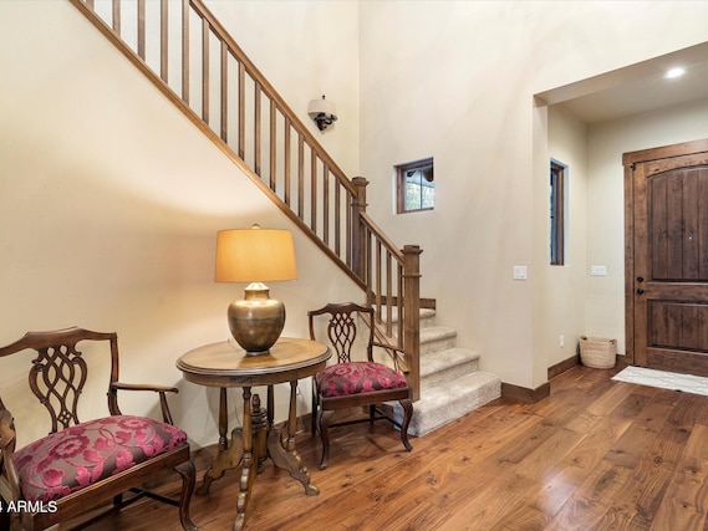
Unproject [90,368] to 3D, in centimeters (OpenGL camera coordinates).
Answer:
(-134, -53, -201)

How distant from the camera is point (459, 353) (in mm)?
3619

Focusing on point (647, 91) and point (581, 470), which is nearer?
point (581, 470)

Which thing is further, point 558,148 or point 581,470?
point 558,148

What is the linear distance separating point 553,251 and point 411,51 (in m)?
2.78

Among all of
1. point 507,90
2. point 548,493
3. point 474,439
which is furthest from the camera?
point 507,90

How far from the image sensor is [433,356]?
3541 mm

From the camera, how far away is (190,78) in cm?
349

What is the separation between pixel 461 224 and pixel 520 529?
2642mm

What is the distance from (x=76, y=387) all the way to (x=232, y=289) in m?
0.94

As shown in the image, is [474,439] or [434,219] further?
[434,219]

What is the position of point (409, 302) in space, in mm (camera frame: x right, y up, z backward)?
(403, -267, -2756)

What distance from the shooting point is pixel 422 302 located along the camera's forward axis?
417cm

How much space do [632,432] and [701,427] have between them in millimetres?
557

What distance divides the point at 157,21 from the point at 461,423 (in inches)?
161

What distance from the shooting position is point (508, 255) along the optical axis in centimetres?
346

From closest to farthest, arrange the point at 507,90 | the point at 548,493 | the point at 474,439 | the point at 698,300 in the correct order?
the point at 548,493 → the point at 474,439 → the point at 507,90 → the point at 698,300

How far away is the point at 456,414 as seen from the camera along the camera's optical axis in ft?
9.96

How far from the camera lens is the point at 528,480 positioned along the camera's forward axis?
2.14 m

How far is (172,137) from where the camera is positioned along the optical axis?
2.30 m

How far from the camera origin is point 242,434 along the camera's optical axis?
2.07 metres

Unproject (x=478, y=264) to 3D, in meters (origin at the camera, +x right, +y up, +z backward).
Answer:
(1.20, 0.01, -3.68)

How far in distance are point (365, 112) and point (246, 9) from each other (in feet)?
5.37
